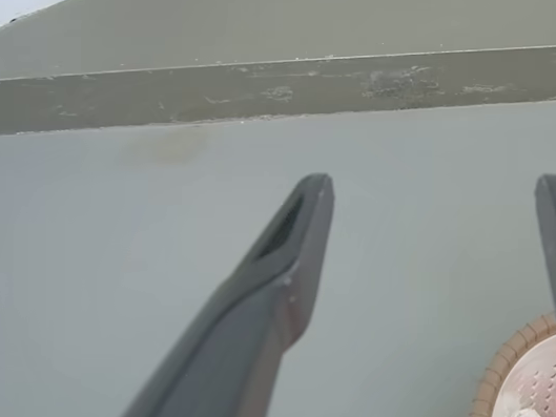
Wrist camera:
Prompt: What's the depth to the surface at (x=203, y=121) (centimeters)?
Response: 61.4

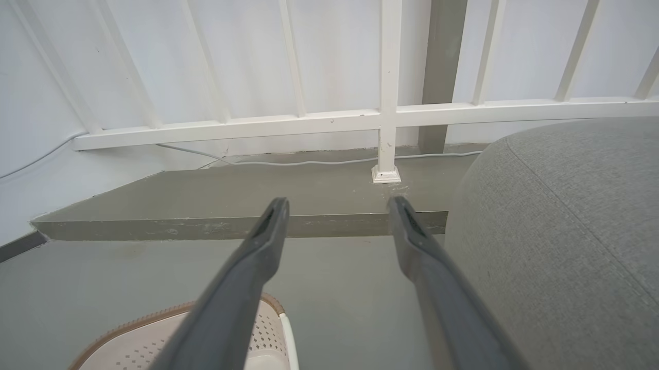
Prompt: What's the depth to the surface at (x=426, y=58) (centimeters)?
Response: 70.4

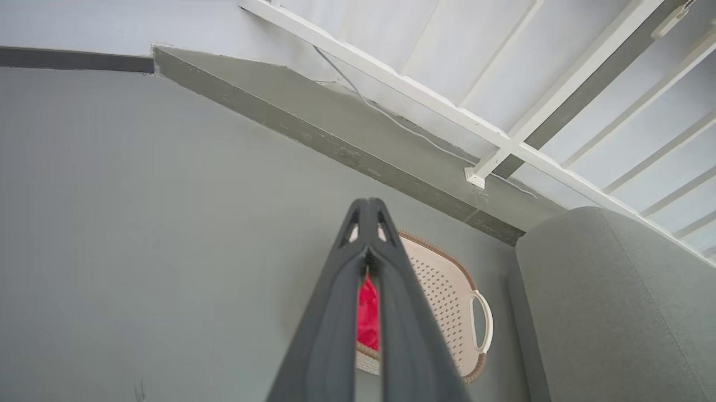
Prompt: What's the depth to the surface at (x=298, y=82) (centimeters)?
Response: 87.7

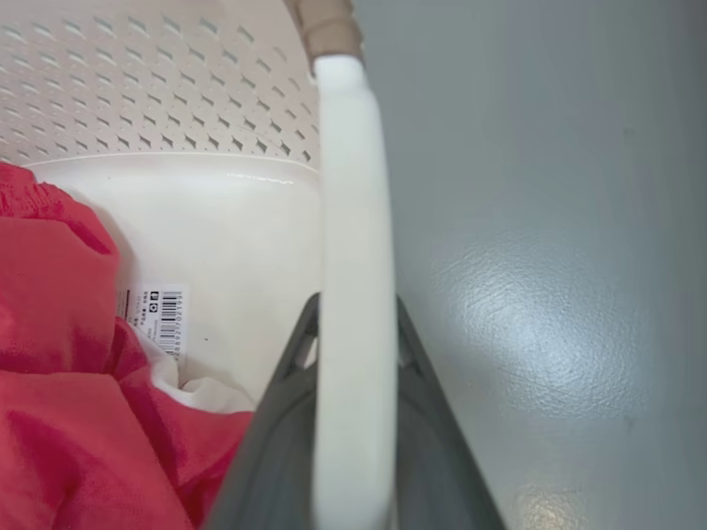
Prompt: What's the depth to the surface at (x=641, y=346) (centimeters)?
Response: 20.6

